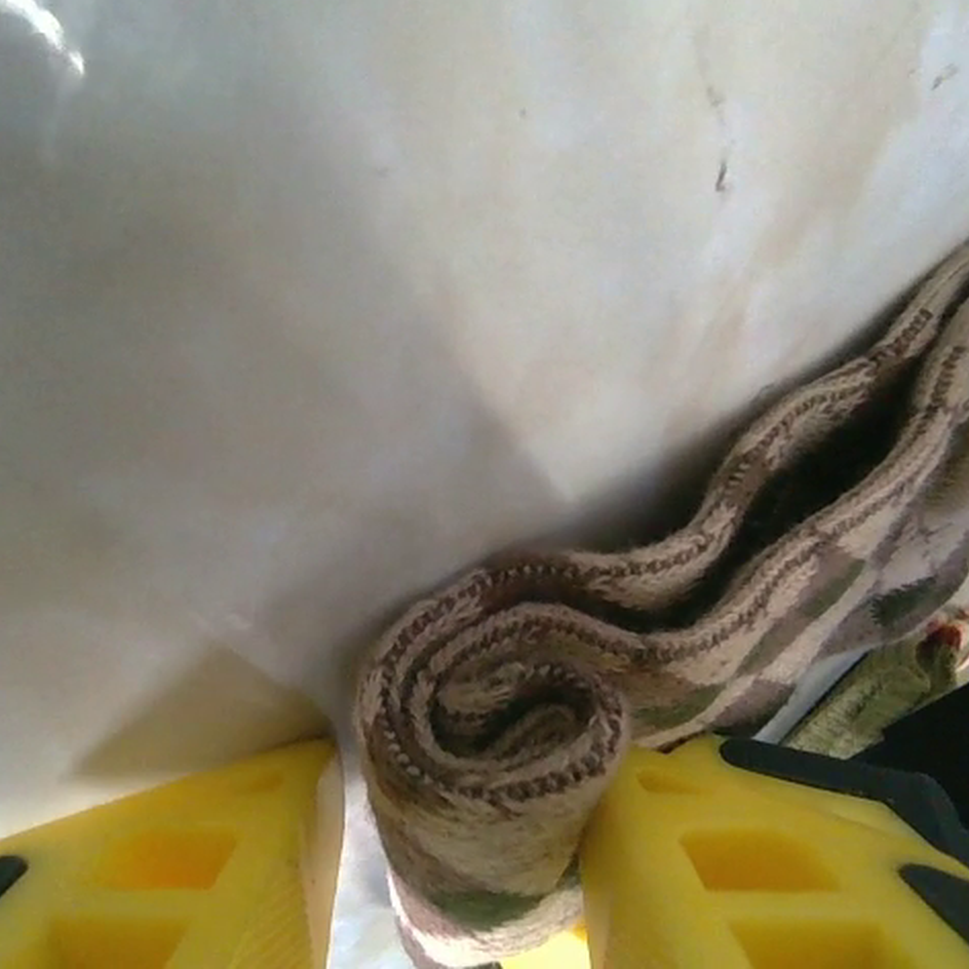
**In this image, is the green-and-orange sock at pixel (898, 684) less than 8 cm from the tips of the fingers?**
No.

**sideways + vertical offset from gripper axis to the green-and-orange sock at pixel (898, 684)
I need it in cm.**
11.7 cm to the right, 7.0 cm down.

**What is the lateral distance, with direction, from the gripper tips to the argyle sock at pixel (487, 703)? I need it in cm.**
0.3 cm to the right.

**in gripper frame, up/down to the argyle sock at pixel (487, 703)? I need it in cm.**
1.6 cm up.

